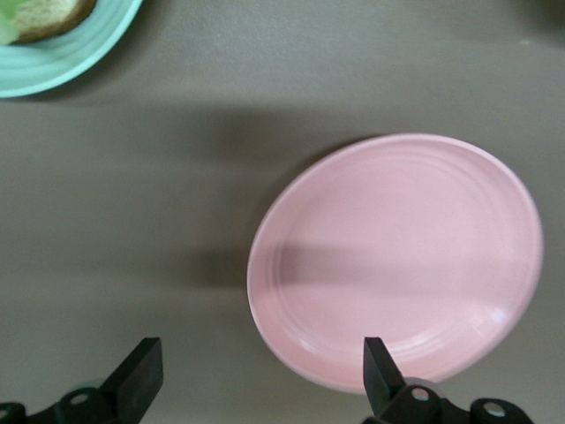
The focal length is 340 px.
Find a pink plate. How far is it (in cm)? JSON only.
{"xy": [404, 240], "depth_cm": 24.3}
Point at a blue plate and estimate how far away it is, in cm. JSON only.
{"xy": [38, 66], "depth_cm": 18.2}
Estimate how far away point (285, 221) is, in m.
0.22
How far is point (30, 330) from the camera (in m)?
0.26
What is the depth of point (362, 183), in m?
0.22
